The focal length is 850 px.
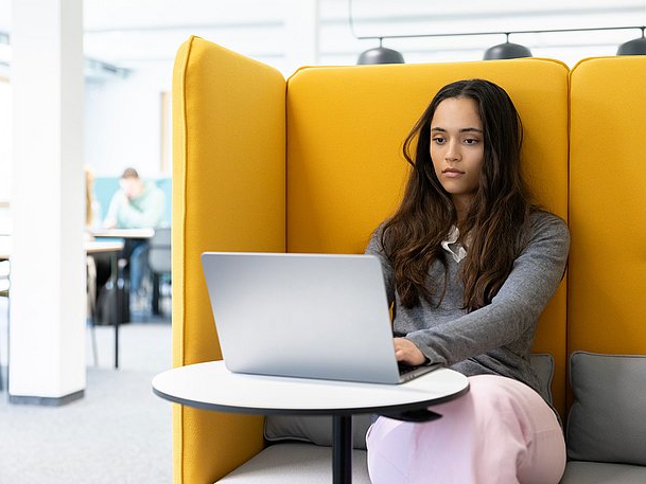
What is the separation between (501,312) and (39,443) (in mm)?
2477

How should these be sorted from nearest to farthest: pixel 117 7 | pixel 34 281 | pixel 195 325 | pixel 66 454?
pixel 195 325 → pixel 66 454 → pixel 34 281 → pixel 117 7

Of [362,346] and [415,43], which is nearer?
[362,346]

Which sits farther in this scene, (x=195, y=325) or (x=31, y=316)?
(x=31, y=316)

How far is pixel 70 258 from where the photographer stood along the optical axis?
419cm

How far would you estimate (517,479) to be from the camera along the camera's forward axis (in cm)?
146

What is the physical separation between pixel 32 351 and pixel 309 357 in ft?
10.3

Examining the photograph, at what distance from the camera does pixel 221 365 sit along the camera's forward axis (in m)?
1.54

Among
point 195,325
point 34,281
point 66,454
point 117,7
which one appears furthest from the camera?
point 117,7

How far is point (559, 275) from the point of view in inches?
71.0

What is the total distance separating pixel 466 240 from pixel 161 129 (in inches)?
415

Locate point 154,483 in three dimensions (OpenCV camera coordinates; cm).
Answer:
(-59, 84, 294)

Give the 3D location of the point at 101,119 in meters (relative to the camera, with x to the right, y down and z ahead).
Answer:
(-3.18, -1.76, 12.13)

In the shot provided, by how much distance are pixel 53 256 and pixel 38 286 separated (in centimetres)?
17

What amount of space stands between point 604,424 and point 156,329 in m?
5.49

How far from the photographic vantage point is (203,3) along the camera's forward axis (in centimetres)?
840

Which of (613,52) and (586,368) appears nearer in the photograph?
(586,368)

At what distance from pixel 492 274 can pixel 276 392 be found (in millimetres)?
710

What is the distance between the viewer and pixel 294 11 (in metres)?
5.62

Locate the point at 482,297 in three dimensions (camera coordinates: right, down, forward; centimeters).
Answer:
(34, 12, 181)

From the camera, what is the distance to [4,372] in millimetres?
5129

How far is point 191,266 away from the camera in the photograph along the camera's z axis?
1802 millimetres

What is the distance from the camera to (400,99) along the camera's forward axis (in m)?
2.13
